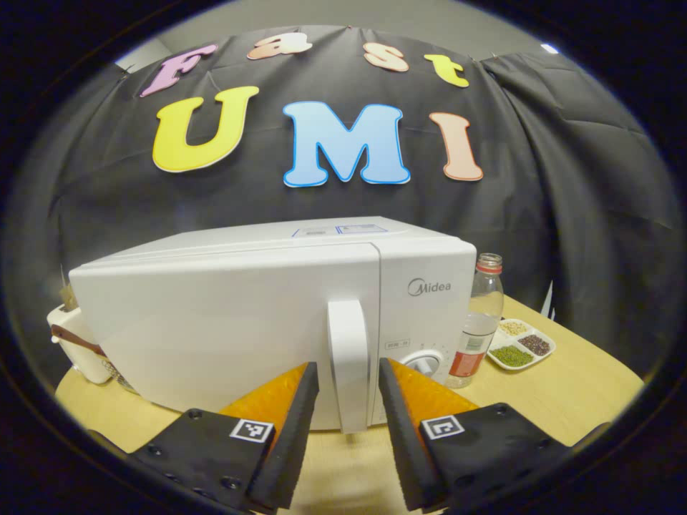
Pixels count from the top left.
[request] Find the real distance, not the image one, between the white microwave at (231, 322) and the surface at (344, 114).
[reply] Around 68.5 centimetres.
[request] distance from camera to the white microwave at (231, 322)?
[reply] Around 14.3 centimetres.
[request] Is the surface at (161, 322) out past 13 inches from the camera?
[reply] No.
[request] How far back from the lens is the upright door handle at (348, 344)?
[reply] Around 12.5 centimetres.
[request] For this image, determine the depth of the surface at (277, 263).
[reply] Around 13.7 centimetres.
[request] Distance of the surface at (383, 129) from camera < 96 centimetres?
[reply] Yes.
